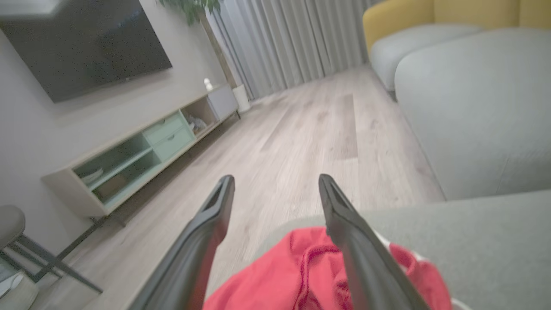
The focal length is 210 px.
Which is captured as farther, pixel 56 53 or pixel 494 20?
pixel 56 53

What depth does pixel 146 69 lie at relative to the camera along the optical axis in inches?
78.75

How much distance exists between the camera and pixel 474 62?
66.1 centimetres

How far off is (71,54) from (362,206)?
2.16m

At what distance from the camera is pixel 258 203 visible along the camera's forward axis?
108.7 cm

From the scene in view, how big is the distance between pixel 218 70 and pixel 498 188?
3.39m

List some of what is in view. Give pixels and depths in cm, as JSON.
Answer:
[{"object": "pale wood floor", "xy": [301, 128], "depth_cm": 175.2}]

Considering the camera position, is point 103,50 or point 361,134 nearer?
point 361,134

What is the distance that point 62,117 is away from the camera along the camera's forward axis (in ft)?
4.67

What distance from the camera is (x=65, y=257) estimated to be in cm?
131.5

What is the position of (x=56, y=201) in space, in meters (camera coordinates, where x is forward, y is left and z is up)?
(1.332, 1.465, -0.251)

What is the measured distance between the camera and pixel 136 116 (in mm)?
1929

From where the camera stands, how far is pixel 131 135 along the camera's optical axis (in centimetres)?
151.1

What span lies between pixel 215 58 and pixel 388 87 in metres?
2.60

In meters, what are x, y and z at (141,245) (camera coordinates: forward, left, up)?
(1.144, 0.745, -0.453)

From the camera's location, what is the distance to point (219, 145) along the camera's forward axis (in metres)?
2.17

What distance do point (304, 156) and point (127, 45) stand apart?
192.9 centimetres

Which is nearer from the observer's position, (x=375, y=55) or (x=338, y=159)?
(x=338, y=159)
